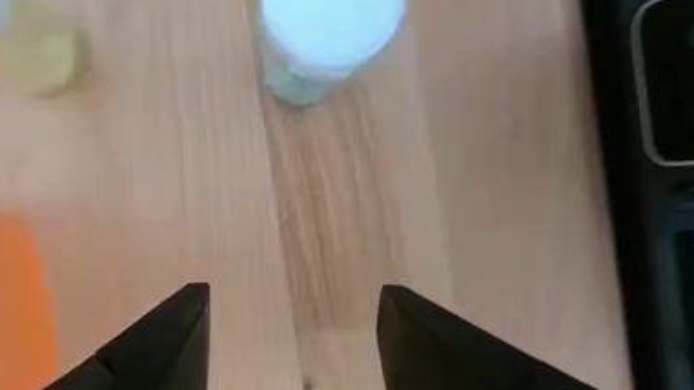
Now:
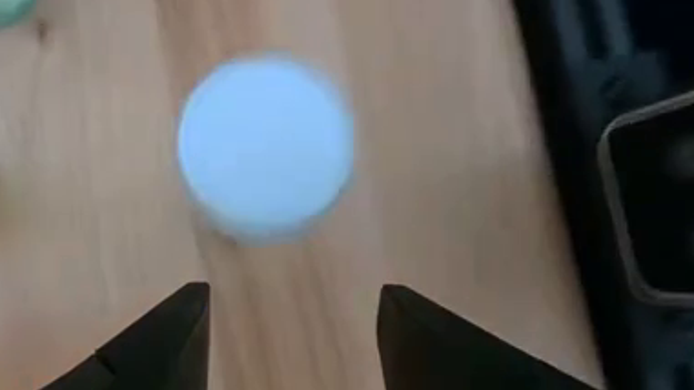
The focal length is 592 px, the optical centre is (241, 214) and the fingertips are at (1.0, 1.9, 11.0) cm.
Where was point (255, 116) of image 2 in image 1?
out of view
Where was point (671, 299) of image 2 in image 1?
[679, 166]
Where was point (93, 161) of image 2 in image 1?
[173, 34]
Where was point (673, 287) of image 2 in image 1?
[682, 156]
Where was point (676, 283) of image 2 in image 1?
[685, 152]
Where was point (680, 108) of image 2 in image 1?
out of view
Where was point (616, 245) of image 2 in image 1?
[637, 116]
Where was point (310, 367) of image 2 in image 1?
[354, 217]
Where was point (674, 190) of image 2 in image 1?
[693, 62]
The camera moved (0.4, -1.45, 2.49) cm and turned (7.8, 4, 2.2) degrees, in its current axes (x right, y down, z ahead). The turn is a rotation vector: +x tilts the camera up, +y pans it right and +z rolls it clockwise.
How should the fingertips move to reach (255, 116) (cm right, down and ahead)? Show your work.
Same point in image 1: out of view, so can't triangulate
Depth by eye ≈ 8.9 cm
Right of the camera = (x − centre x) × depth ÷ focal length = (255 − 241) × 8.9 ÷ 592 = 0.2 cm
Down from the camera = (y − centre y) × depth ÷ focal length = (116 − 214) × 8.9 ÷ 592 = -1.5 cm
From the fingertips = (right, down, depth) − fingertips = (0.2, -1.5, 8.9) − (1.0, 1.9, 11.0) = (-0.8, -3.4, -2.1) cm
Between the fingers? no
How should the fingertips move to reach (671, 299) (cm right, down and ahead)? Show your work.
Same point in image 1: (679, 166)
Lens distortion: small
With the camera's turn undone = (679, 166) rotated by (-7.8, -4, -2.2) degrees = (616, 232)
Shift in y = 232 − 299 = -67 px
Pixels from centre = 232 − 214 = 18 px
Depth = (focal length × move down − pixels from centre × move ahead) ÷ shift = (592 × (-1.45) − 18 × 2.49) ÷ (-67) = (-858.4 − 44.82) ÷ (-67) = -903.22 ÷ (-67) = 13.5 cm
Right of the camera = (x − centre x) × depth ÷ focal length = (671 − 241) × 13.5 ÷ 592 = 9.8 cm
Down from the camera = (y − centre y) × depth ÷ focal length = (299 − 214) × 13.5 ÷ 592 = 1.9 cm
From the fingertips = (right, down, depth) − fingertips = (9.8, 1.9, 13.5) − (1.0, 1.9, 11.0) = (8.8, 0.0, 2.5) cm
Between the fingers? no
